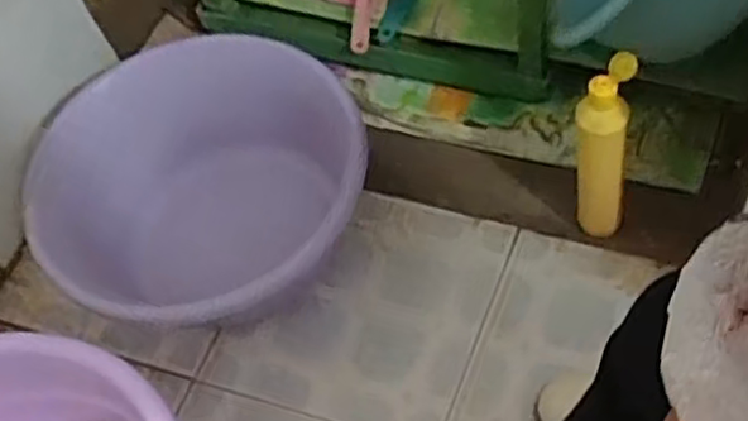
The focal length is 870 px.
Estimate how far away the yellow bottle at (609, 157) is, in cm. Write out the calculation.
Edges: (614, 54), (593, 238)
Physical span: about 19.5 cm
Span in pixels = sqrt((614 - 593)^2 + (238 - 54)^2) = 185 px
Depth = focal length * physical span / span in pixels = 870 * 19.5 / 185 = 91.7 cm
